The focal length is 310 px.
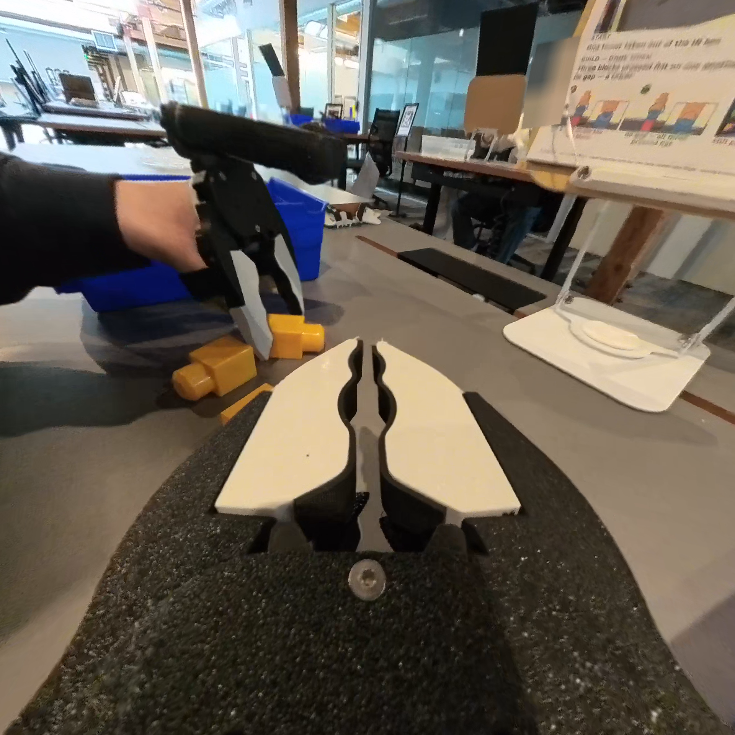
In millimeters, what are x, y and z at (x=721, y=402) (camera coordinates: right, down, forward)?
(345, 34, 301)

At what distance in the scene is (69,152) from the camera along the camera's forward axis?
1.059 metres

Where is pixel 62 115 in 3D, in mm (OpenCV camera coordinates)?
(-2336, -1926, 2359)

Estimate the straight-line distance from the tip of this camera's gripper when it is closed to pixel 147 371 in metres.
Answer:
0.227

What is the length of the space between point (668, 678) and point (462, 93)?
5.263m

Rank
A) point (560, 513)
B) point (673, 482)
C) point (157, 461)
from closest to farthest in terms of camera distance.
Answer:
point (560, 513) < point (157, 461) < point (673, 482)

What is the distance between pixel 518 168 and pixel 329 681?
6.812 ft

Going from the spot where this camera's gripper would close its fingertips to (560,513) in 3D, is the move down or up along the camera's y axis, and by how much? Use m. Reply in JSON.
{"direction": "down", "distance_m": 0.039}

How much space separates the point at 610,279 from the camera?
80.83 inches

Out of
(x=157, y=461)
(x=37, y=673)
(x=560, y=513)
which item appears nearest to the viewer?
(x=560, y=513)

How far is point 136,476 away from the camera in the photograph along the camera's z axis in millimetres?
192

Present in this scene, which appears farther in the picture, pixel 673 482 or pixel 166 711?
pixel 673 482

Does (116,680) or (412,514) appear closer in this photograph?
(116,680)

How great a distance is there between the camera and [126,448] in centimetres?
20.6

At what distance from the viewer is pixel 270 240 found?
277 millimetres

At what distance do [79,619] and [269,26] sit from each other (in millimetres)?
7181

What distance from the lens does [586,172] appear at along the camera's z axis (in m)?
0.307

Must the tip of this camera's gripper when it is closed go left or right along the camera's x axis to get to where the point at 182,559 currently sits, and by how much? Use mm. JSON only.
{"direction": "left", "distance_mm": 33}

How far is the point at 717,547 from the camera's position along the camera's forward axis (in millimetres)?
186

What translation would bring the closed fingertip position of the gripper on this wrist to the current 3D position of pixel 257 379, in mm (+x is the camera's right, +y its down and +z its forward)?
(-96, 21, 128)

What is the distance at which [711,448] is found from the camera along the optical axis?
9.87 inches

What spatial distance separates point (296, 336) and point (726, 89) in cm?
41.0

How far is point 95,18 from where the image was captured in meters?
4.448

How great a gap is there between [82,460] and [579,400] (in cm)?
38.9

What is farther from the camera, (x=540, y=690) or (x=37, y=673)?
(x=37, y=673)

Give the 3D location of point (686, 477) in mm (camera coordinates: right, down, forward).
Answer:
(234, 81, 226)

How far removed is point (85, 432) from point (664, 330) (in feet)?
2.019
